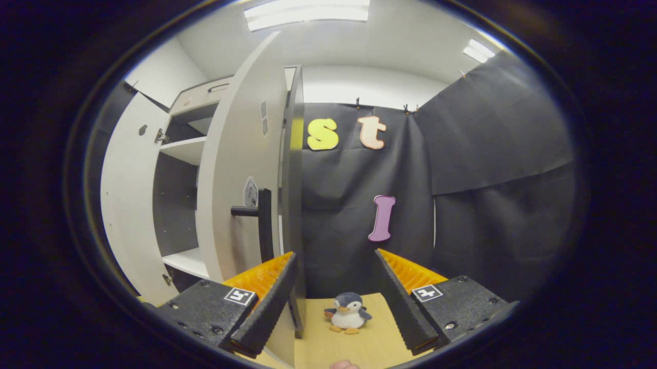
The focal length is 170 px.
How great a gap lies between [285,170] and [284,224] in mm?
131

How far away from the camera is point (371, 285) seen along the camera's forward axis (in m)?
0.831

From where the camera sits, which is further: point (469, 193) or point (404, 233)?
point (404, 233)

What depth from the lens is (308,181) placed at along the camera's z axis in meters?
0.862

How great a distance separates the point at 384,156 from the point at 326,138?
0.365m

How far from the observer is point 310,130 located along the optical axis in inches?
36.42

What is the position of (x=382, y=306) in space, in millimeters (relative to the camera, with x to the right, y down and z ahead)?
(275, 683, 596)

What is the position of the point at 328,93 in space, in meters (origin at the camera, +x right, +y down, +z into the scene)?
(-0.004, -0.789, 1.013)

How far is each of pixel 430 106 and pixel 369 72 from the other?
26.91 inches

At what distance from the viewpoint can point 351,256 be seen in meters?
0.848

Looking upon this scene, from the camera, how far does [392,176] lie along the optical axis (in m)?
0.882

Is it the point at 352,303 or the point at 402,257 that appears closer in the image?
the point at 352,303

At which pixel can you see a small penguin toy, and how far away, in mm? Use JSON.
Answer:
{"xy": [347, 312], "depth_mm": 430}

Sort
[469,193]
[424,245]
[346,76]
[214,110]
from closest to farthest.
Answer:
[214,110] < [469,193] < [424,245] < [346,76]

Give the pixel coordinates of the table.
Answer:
(359, 344)

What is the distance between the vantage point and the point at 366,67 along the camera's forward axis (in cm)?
105.6

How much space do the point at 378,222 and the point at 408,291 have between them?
83.5cm

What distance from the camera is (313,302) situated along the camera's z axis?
76.3cm

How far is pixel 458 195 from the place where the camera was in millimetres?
673
